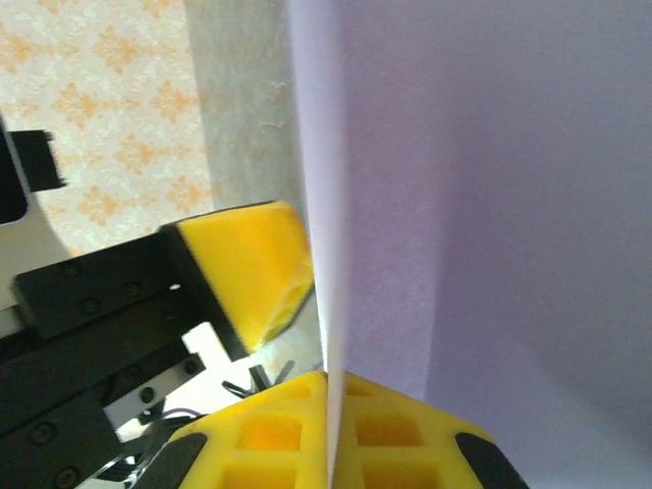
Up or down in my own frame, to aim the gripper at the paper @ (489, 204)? Up.
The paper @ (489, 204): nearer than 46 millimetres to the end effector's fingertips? No.
